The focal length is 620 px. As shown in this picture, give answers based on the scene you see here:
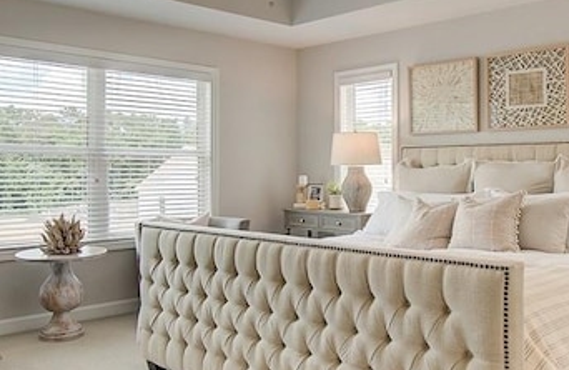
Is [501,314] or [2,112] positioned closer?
[501,314]

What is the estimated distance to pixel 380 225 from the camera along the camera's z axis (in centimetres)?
439

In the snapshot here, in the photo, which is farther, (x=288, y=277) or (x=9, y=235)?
(x=9, y=235)

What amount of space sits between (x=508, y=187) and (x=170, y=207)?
301cm

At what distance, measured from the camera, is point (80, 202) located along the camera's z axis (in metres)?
5.20

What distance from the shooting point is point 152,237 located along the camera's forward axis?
3.74 metres

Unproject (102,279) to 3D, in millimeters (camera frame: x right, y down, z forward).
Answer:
(-1488, 775, 5296)

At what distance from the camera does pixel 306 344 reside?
8.77 feet

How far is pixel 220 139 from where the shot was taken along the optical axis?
5.97m

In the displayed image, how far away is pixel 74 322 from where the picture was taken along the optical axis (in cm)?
474

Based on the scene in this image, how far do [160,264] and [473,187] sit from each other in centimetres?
238

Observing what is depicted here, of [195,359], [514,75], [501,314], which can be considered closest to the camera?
[501,314]

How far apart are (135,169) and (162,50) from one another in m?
1.06

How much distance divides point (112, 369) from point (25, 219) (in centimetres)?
164

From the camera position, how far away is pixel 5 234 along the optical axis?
15.8 feet

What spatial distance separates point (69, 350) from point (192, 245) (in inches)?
59.0

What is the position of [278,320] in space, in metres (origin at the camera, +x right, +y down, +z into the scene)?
(-0.02, 0.61, 2.82)

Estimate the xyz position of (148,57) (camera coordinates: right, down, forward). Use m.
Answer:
(-1.16, -1.10, 5.49)

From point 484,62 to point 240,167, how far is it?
253 cm

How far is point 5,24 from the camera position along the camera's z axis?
4.73 metres

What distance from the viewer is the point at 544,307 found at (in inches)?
88.7

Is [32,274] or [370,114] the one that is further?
[370,114]

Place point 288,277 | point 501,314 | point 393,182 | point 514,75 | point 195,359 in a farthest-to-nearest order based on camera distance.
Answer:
point 393,182
point 514,75
point 195,359
point 288,277
point 501,314
